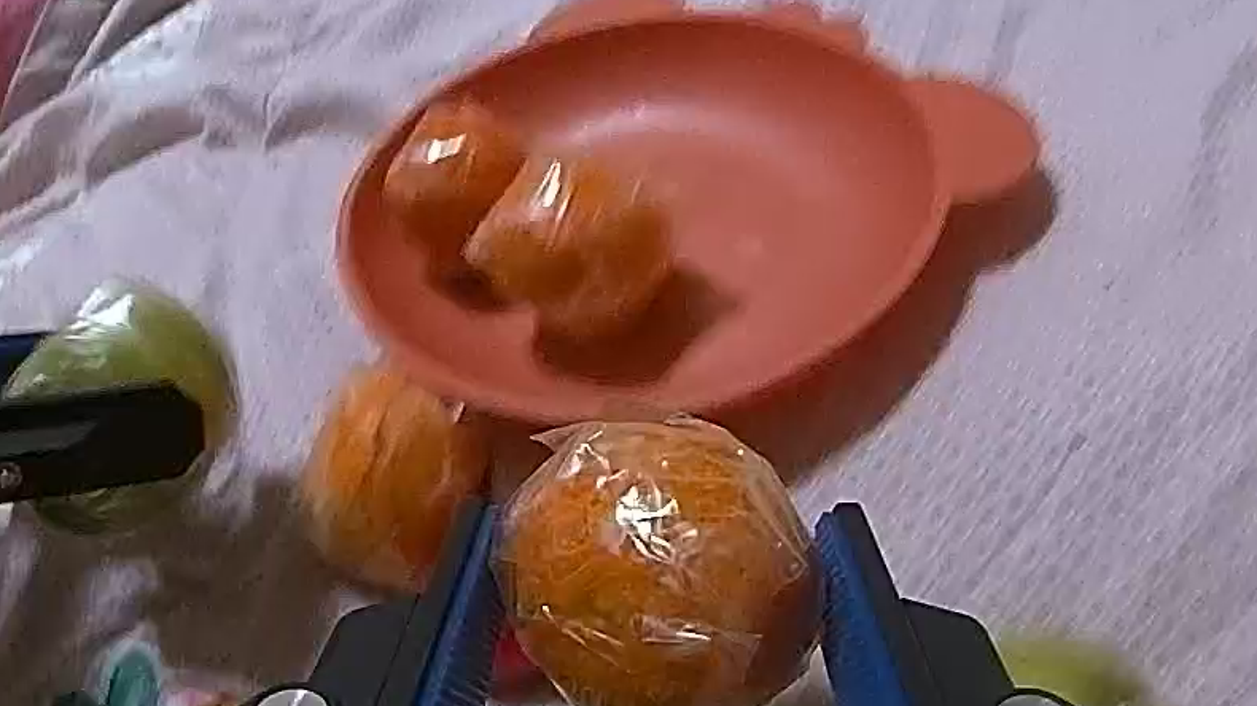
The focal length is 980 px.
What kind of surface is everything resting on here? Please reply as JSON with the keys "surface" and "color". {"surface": "wrinkled cloth", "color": "pale pinkish white"}
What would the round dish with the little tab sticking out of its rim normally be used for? It is normally used for holding or serving food.
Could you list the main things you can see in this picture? I can see several plastic-wrapped orange fruits, a reddish-orange plate, a green plastic-wrapped round item, black and blue gripper jaws, and a pale cloth.
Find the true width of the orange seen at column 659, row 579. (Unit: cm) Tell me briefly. roughly 3.8 centimeters
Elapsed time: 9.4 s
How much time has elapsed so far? The elapsed time is 9.4 seconds.
